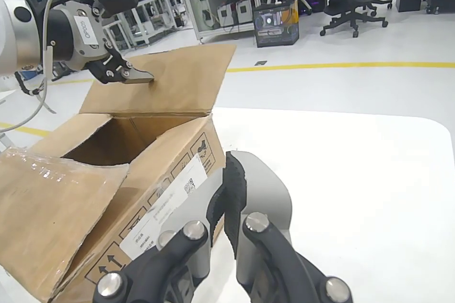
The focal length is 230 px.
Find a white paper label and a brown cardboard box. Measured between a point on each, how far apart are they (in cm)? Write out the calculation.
White paper label: at (85, 28), depth ≈ 28.5 cm
Brown cardboard box: at (52, 210), depth ≈ 20.2 cm
Offset in the image plane ≈ 22.6 cm
Depth offset = 28.5 − 20.2 = 8.3 cm
Straight-line distance = √(offset in the image plane² + depth offset²) = √(22.6² + 8.3²) = 24.1 cm
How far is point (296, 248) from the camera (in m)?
0.30
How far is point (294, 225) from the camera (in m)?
0.32
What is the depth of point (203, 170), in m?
0.29
